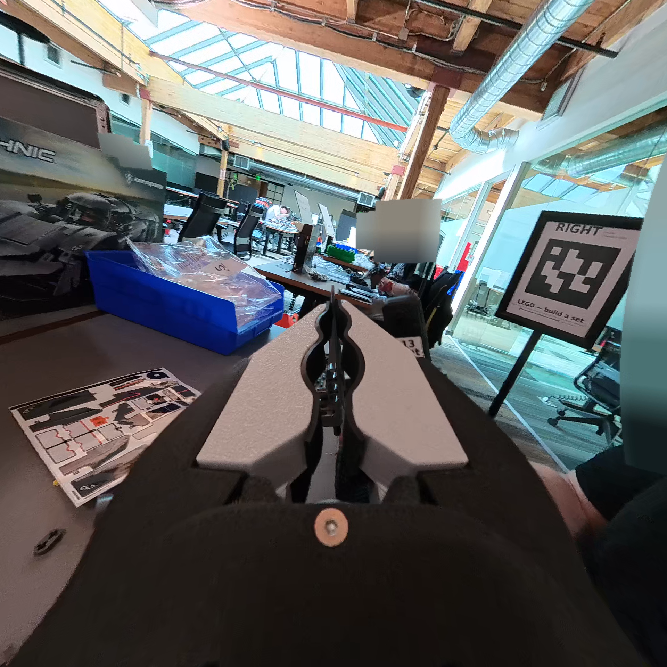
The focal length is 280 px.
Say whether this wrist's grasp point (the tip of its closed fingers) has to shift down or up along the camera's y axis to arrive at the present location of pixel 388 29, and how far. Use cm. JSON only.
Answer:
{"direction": "up", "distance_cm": 345.3}

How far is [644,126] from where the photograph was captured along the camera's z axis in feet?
8.322

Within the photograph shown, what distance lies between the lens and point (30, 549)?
0.608 feet

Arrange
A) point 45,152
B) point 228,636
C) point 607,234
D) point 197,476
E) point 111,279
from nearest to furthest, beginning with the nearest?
1. point 228,636
2. point 197,476
3. point 45,152
4. point 111,279
5. point 607,234

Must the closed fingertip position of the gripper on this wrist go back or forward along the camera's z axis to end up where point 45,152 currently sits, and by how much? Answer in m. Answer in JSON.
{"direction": "forward", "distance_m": 0.230}

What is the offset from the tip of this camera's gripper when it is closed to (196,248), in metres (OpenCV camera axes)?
(-0.283, -0.160, 0.424)

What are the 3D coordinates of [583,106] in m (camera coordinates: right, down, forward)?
(2.399, -2.176, 2.686)

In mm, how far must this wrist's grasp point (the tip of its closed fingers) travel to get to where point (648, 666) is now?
379

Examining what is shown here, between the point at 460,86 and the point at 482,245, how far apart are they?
188.8cm

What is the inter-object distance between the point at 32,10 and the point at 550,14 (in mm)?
6676

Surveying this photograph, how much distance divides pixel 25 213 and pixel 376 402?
562 mm

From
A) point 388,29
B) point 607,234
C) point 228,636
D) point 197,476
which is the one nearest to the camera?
point 228,636

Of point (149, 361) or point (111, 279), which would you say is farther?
point (111, 279)

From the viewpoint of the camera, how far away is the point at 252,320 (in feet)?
1.762

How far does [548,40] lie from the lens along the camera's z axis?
6.447 feet

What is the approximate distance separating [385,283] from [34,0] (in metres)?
6.533

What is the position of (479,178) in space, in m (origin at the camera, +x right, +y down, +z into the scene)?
(2.488, -2.630, 4.755)

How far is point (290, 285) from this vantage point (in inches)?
68.98

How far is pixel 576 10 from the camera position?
1.714m

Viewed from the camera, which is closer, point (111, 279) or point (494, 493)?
point (494, 493)

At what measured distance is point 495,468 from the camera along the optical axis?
0.204 ft

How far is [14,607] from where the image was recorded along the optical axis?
16.1 cm

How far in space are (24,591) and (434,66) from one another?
4.704 m

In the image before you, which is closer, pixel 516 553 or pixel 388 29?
pixel 516 553

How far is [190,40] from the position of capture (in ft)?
16.083

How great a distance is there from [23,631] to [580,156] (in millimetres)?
4773

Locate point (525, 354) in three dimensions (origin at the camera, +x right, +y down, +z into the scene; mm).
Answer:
(566, 63, 825)
